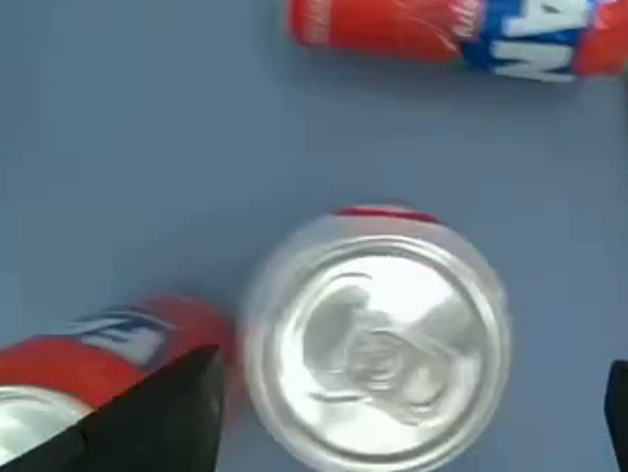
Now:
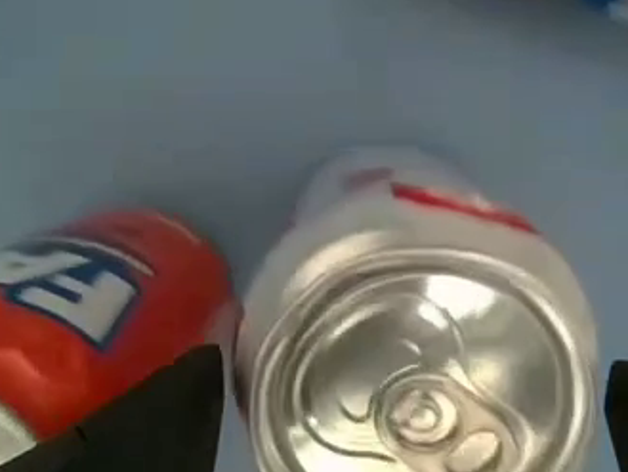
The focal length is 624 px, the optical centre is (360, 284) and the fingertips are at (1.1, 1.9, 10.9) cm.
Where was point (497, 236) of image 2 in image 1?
[410, 226]
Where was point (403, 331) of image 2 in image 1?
[358, 306]
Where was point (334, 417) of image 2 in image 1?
[316, 374]
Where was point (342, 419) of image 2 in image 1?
[322, 374]
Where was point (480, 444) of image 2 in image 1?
[428, 377]
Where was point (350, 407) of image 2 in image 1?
[326, 365]
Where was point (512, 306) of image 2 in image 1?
[433, 275]
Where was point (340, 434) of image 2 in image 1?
[322, 386]
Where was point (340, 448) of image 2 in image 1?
[324, 397]
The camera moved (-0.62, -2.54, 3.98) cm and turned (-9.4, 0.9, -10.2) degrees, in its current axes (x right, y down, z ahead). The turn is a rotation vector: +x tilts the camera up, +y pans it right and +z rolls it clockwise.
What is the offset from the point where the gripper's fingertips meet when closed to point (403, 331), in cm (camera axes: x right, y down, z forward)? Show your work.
Match in image 1: (358, 306)
Lens distortion: small
Without the rotation = (358, 306) rotated by (9.4, -0.9, 10.2) degrees = (353, 202)
Shift in y = 202 - 331 = -129 px
Pixels from centre = 202 - 284 = -82 px
Depth = (focal length · move down - pixels from centre · move ahead) / shift = (624 · (-2.54) - (-82) · 3.98) / (-129) = (-1584.96 - (-326.36)) / (-129) = -1258.6 / (-129) = 9.8 cm
Right of the camera = (x - centre x) · depth / focal length = (403 - 360) · 9.8 / 624 = 0.7 cm
Down from the camera = (y - centre y) · depth / focal length = (331 - 284) · 9.8 / 624 = 0.7 cm
Offset = (right, down, depth) - fingertips = (0.7, 0.7, 9.8) - (1.1, 1.9, 10.9) = (-0.4, -1.2, -1.1) cm
Is that point where the fingertips would close? maybe
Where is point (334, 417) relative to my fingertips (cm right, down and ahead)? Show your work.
Match in image 1: (316, 374)
Lens distortion: small
Without the rotation = (316, 374) rotated by (9.4, -0.9, 10.2) degrees = (301, 262)
Shift in y = 262 - 417 = -155 px
Pixels from centre = 262 - 284 = -22 px
Depth = (focal length · move down - pixels from centre · move ahead) / shift = (624 · (-2.54) - (-22) · 3.98) / (-155) = (-1584.96 - (-87.56)) / (-155) = -1497.4 / (-155) = 9.7 cm
Right of the camera = (x - centre x) · depth / focal length = (334 - 360) · 9.7 / 624 = -0.4 cm
Down from the camera = (y - centre y) · depth / focal length = (417 - 284) · 9.7 / 624 = 2.1 cm
Offset = (right, down, depth) - fingertips = (-0.4, 2.1, 9.7) - (1.1, 1.9, 10.9) = (-1.5, 0.2, -1.2) cm
Is that point where the fingertips would close? yes
